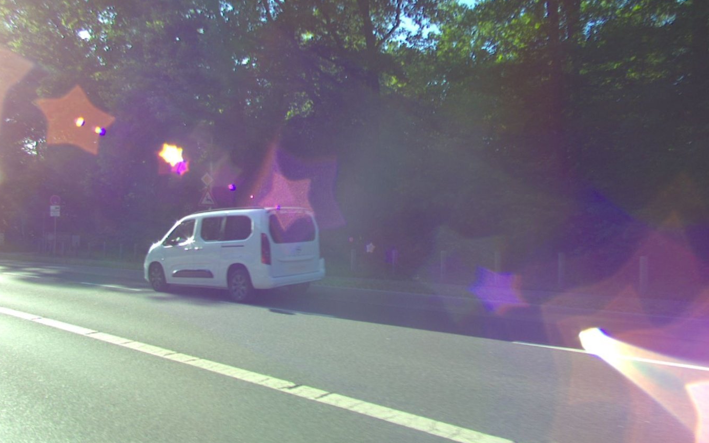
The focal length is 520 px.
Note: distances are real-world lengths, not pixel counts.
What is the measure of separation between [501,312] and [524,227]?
725 centimetres

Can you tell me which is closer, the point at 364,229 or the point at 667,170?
the point at 364,229

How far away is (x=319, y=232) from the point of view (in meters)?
8.99

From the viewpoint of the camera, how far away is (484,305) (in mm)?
9326

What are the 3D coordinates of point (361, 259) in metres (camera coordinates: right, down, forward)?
(0.13, 0.68, 9.76)

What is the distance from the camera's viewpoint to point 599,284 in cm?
1410

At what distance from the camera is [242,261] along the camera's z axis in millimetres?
9880

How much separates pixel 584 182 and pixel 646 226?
1970mm

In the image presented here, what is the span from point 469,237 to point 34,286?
13.0 m

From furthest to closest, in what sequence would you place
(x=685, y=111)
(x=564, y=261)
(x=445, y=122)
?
(x=445, y=122) > (x=685, y=111) > (x=564, y=261)

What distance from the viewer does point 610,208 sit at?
1463cm

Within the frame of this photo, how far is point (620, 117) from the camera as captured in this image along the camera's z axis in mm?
16627

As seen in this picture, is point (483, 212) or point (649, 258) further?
point (483, 212)

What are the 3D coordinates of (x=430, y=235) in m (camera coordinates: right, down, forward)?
(2.62, 0.46, 18.50)

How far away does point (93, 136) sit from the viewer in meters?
27.8

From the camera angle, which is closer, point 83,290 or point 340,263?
point 340,263

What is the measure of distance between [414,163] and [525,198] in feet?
37.7

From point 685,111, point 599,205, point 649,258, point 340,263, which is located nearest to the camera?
point 340,263

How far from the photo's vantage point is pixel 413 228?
18.5 meters

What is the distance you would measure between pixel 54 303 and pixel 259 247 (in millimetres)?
4680

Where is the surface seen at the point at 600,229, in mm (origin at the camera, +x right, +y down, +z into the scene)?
(6538, 204, 14416)

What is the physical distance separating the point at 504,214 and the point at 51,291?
1307 cm

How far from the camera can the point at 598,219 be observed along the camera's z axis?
16.5 m
